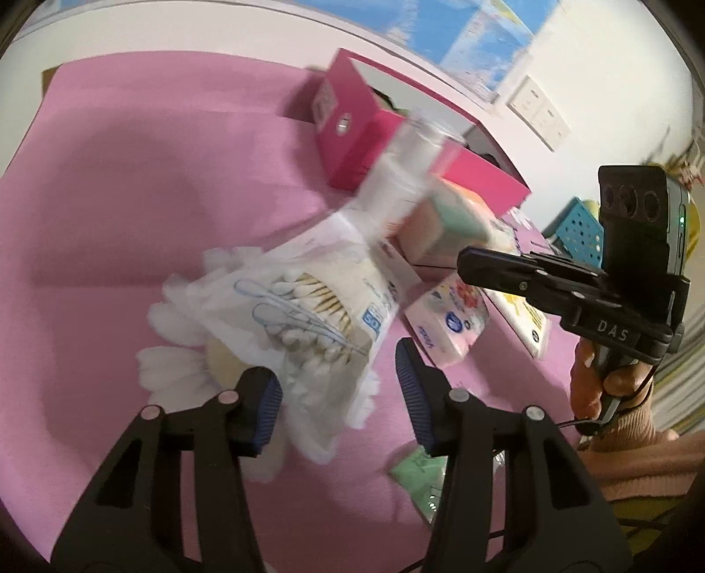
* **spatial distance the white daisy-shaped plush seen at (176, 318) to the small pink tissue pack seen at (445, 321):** 6.6 inches
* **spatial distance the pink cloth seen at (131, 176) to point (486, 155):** 16.7 inches
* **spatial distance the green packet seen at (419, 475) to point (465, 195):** 9.9 inches
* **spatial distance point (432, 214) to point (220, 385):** 7.4 inches
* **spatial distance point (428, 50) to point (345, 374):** 17.4 inches
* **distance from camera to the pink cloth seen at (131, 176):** 6.2 inches
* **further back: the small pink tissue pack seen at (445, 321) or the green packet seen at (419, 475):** The small pink tissue pack
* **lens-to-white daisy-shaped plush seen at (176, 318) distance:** 4.9 inches
